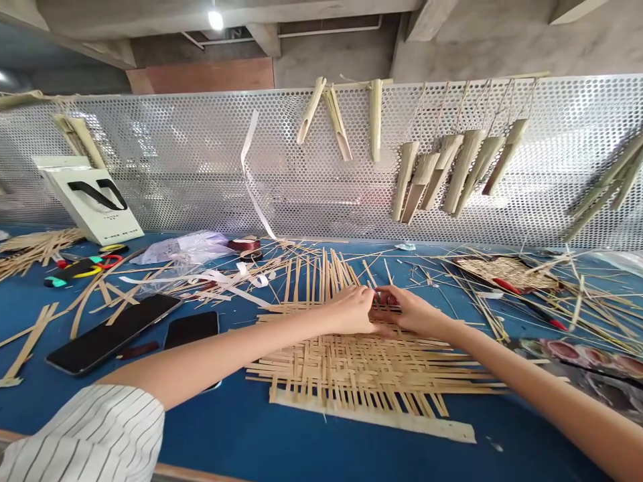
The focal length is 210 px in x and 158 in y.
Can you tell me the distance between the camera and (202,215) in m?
0.711

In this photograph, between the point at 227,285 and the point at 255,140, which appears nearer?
the point at 227,285

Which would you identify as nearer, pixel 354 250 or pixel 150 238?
pixel 354 250

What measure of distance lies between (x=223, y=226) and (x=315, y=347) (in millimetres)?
593

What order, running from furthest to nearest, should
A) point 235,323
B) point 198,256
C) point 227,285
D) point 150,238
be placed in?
point 150,238, point 198,256, point 227,285, point 235,323

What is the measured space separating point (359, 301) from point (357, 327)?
5.2cm

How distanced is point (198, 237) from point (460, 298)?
2.092 ft

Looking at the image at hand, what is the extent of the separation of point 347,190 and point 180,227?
621 mm

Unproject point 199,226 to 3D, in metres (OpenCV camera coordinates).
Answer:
(-0.443, -0.072, 0.727)

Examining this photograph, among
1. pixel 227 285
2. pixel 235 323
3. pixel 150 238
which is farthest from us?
pixel 150 238

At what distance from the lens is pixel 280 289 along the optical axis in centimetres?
43.4

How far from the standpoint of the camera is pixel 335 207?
2.315 feet

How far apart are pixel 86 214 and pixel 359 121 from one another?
2.666ft

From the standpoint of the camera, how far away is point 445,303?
1.391 feet

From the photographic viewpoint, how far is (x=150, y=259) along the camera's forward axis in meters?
0.525

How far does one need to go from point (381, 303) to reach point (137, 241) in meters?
0.821

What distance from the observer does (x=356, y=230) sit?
712 mm

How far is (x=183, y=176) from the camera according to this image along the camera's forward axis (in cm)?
66.4

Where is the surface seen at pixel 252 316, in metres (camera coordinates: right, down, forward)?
(-0.121, 0.174, 0.358)

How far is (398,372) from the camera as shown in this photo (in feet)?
0.910

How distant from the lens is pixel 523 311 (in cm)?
41.6

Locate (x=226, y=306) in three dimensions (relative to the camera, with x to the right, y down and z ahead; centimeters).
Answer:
(-17.8, 16.3, 38.1)
